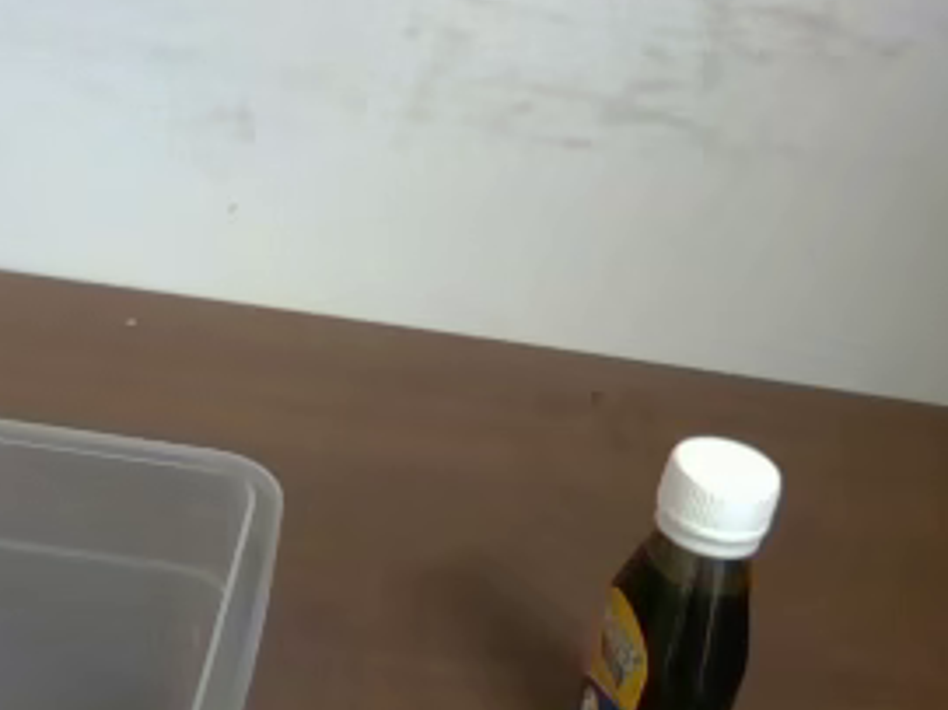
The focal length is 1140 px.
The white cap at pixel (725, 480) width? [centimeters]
2.9 cm
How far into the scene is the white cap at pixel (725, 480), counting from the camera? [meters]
0.294 m
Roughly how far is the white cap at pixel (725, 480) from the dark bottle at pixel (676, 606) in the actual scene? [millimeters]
37 mm
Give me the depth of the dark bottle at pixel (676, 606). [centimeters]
30.5 cm
